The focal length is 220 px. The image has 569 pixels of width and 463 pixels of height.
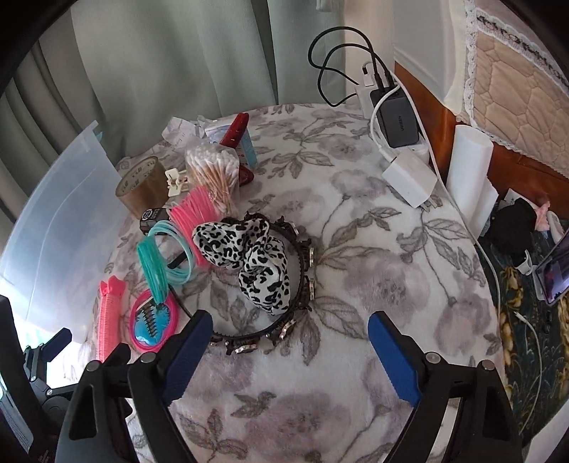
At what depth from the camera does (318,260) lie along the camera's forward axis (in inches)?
7.29

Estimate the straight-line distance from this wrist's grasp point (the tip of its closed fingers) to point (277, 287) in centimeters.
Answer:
1.7

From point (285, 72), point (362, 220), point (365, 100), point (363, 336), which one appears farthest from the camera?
point (285, 72)

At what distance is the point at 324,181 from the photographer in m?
0.233

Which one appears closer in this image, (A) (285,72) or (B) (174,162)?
(A) (285,72)

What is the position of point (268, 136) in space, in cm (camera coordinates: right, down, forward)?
(-3.1, -18.0, 30.9)

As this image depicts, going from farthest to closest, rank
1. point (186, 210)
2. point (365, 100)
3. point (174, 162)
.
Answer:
1. point (174, 162)
2. point (365, 100)
3. point (186, 210)

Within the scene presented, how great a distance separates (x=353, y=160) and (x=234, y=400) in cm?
28.0

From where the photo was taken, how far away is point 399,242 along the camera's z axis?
18.0 centimetres

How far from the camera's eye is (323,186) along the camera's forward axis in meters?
0.230

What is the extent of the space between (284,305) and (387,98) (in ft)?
0.726

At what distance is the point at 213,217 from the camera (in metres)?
0.178

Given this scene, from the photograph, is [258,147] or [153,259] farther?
[258,147]

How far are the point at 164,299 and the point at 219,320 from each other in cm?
5.2

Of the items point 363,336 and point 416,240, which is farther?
point 416,240

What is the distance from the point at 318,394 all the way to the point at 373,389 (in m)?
0.040

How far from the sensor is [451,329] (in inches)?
5.15

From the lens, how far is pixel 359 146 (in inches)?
10.28

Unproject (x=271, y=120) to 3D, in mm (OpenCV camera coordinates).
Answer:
(-31, -233, 342)

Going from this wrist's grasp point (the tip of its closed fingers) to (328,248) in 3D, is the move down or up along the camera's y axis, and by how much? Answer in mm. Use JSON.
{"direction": "up", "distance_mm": 39}

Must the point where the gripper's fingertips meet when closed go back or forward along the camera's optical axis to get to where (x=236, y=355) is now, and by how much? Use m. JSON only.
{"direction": "forward", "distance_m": 0.026}

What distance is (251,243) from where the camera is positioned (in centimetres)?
14.8

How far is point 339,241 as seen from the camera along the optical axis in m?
0.191

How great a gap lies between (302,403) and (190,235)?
15.6cm

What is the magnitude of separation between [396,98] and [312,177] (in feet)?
0.439

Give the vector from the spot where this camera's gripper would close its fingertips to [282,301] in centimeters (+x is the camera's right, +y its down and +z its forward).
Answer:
(-0.5, -0.2, 1.7)

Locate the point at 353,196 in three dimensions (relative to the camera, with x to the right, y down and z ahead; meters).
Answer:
(0.068, -0.056, 0.216)
